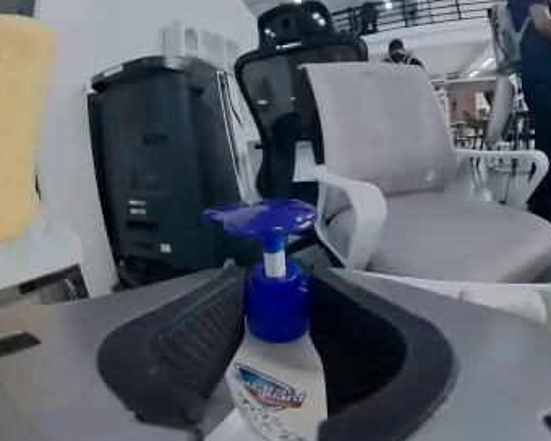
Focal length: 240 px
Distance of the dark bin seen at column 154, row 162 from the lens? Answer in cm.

about 89.0 centimetres

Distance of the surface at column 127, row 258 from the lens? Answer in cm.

about 112.4 centimetres

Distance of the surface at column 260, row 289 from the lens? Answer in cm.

about 10.5 centimetres

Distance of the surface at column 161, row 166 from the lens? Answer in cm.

about 89.1 centimetres

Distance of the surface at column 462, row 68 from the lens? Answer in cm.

about 462.1 centimetres

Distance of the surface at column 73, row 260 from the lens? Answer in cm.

about 45.3 centimetres

